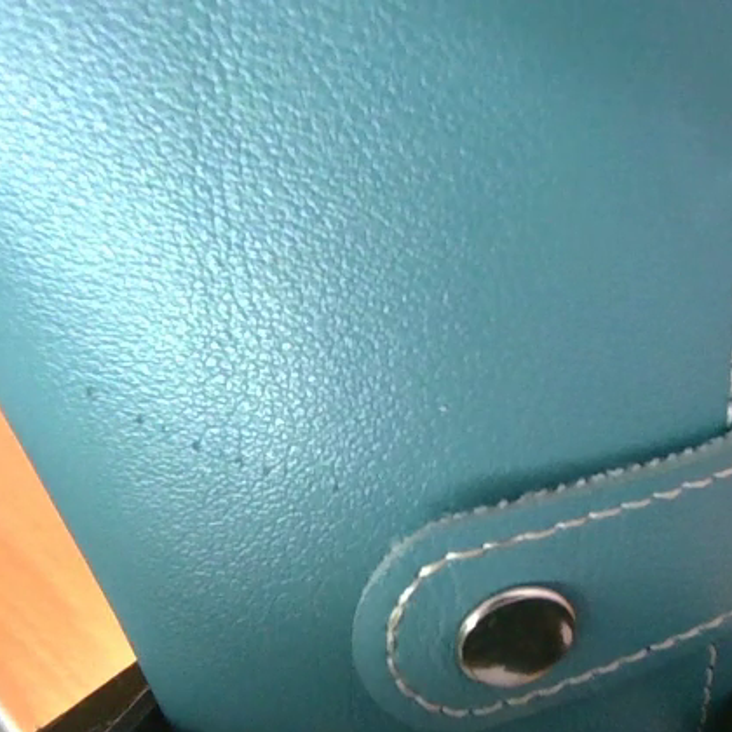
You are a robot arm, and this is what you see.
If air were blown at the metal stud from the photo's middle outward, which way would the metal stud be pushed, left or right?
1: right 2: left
1
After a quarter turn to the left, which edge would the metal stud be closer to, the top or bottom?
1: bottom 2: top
2
